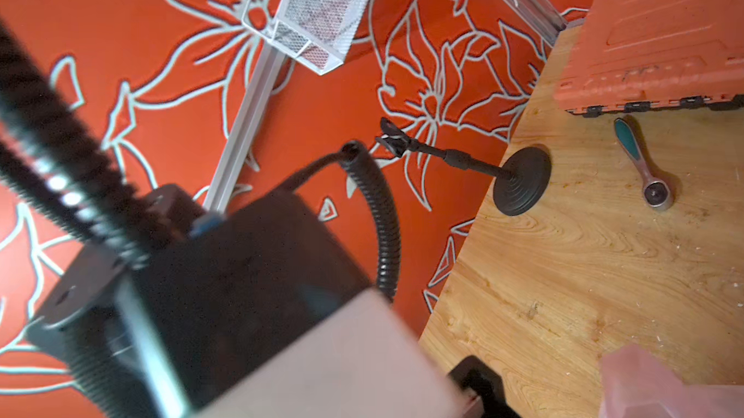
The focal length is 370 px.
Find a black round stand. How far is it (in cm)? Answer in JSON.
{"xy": [521, 186], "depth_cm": 61.7}
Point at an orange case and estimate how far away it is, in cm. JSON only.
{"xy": [699, 20], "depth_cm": 39.5}
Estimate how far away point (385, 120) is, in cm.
51.9
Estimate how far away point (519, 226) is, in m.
0.61
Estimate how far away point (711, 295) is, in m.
0.35
